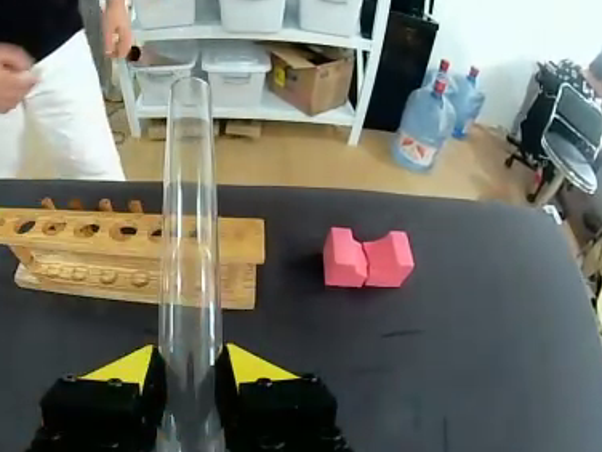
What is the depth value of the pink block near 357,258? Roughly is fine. 32 cm.
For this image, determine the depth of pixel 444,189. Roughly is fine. 169 cm.
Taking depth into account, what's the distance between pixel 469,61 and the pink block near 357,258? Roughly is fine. 222 cm.
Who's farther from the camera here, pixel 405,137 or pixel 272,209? Pixel 405,137.
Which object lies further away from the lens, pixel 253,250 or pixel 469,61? Pixel 469,61.
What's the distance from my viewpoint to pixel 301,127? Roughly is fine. 178 cm.
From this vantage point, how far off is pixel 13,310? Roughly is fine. 23 cm.
